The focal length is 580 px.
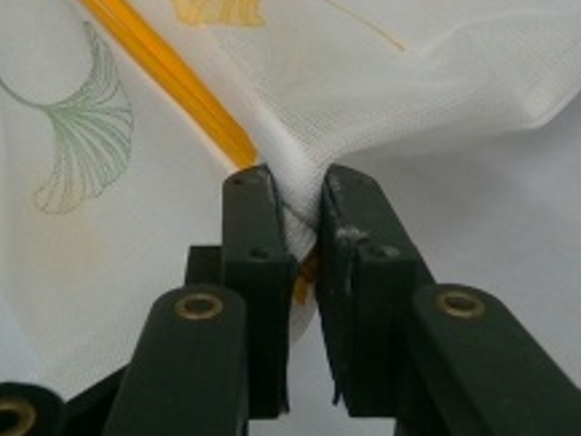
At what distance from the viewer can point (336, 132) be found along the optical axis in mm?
116

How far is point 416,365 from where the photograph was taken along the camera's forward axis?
7.2 cm

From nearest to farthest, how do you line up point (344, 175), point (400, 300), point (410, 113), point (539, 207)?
point (400, 300) → point (344, 175) → point (410, 113) → point (539, 207)

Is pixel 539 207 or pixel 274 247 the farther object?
pixel 539 207

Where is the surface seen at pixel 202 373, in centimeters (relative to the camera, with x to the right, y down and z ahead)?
(-0.9, 1.6, 6.1)

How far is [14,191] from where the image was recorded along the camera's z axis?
19.3cm

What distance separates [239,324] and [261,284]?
10 millimetres

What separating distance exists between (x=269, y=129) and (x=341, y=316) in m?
0.045

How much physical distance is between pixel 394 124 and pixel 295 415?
3.16 inches

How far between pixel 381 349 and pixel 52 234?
0.137 metres

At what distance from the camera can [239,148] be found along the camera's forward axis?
0.132 m

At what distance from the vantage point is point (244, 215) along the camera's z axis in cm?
9.1

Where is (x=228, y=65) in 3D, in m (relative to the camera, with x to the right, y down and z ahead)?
(-0.014, -0.034, 0.126)

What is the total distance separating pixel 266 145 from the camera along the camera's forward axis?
115mm

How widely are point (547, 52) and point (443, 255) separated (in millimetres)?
65

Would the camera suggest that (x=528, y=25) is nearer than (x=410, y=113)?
No

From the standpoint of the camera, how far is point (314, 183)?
10.6 centimetres

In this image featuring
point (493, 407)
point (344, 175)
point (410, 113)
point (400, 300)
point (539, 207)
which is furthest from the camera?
point (539, 207)

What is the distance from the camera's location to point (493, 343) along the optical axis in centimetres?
6.6

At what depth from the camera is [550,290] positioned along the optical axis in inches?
6.06

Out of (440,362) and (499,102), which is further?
(499,102)

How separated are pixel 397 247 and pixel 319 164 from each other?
0.032 meters

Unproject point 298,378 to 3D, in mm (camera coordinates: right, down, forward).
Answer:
(2, 43, 157)
